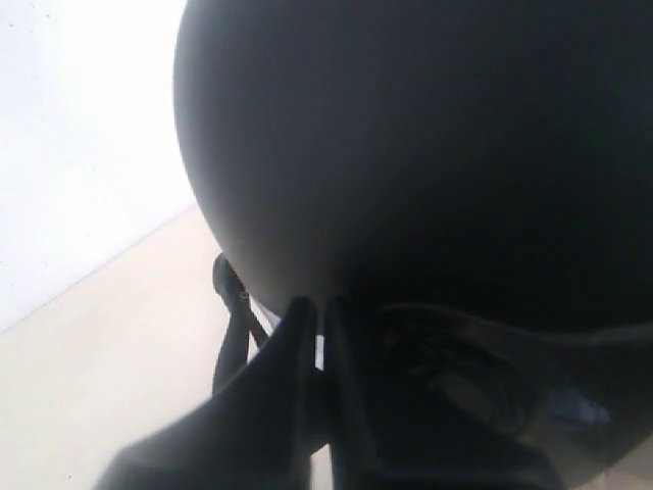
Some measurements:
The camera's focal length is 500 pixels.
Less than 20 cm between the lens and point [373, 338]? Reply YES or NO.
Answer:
YES
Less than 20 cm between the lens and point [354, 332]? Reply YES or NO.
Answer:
YES
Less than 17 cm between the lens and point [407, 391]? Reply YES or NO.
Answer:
YES
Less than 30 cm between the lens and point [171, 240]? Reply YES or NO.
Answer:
NO
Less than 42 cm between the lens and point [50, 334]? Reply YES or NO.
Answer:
NO
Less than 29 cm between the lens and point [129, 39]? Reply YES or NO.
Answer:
NO
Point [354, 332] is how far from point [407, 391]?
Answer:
2.2 cm
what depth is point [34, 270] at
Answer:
56.4 cm
